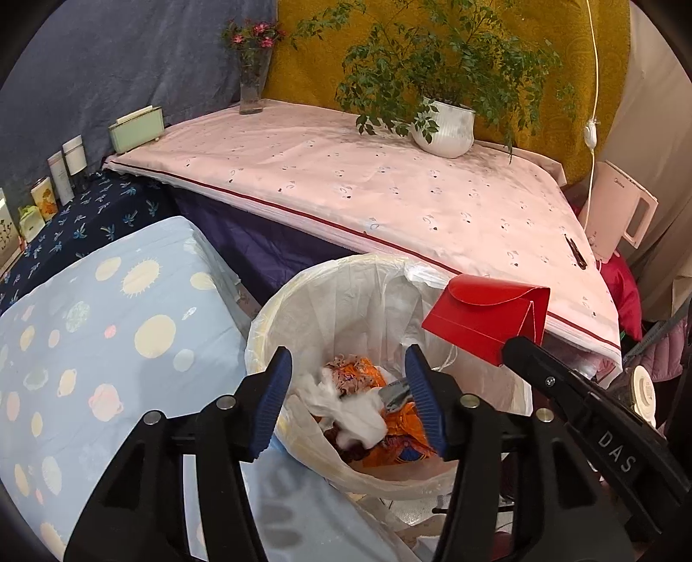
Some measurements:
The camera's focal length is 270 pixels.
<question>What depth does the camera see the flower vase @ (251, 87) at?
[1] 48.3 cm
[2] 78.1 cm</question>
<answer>[2]</answer>
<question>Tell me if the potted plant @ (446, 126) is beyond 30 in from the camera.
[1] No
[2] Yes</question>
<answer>[1]</answer>
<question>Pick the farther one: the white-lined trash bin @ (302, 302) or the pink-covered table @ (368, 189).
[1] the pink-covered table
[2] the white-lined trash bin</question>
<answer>[1]</answer>
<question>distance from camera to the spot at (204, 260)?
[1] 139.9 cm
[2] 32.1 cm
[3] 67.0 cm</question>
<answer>[2]</answer>
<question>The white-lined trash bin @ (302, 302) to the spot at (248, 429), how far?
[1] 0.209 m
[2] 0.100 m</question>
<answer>[1]</answer>
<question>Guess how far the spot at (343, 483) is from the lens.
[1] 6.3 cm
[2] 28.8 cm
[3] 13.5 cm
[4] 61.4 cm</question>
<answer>[3]</answer>
